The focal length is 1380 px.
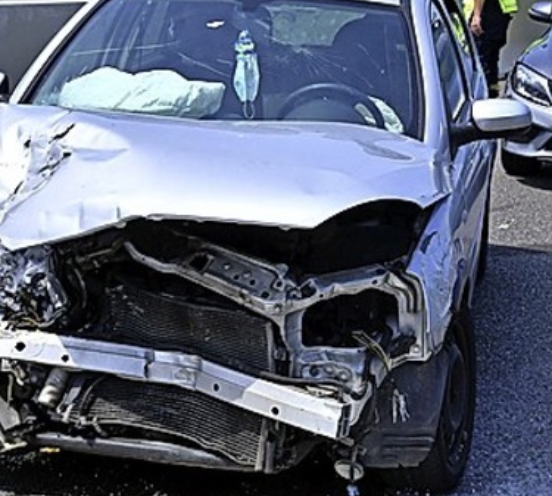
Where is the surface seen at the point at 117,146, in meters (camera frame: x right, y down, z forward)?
(-0.49, -0.31, 4.26)

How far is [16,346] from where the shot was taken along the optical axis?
13.1ft

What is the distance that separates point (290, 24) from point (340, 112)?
576mm

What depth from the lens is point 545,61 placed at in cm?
991

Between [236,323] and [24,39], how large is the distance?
6.99 metres

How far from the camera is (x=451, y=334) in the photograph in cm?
454

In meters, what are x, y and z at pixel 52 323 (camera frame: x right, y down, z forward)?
(-0.65, 0.22, 4.00)

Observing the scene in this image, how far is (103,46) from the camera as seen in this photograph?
539 centimetres

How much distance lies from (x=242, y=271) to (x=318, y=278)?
22cm

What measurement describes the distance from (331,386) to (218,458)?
39 cm

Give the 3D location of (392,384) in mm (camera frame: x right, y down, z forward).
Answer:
(350, 411, 4148)

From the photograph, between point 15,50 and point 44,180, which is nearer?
point 44,180

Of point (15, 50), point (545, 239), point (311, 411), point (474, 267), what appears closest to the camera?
point (311, 411)

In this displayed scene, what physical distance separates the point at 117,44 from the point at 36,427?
1.82 metres

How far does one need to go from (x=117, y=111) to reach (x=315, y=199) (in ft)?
4.57

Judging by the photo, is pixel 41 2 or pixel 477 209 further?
pixel 41 2

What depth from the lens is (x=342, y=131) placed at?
469 centimetres

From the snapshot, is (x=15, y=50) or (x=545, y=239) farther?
(x=15, y=50)

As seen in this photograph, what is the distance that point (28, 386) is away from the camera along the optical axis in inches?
162

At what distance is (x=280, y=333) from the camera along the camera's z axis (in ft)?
13.0

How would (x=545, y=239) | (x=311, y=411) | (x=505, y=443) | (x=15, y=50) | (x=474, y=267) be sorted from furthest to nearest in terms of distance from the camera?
(x=15, y=50)
(x=545, y=239)
(x=474, y=267)
(x=505, y=443)
(x=311, y=411)

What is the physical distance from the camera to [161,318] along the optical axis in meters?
4.04

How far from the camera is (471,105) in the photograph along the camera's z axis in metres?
5.73
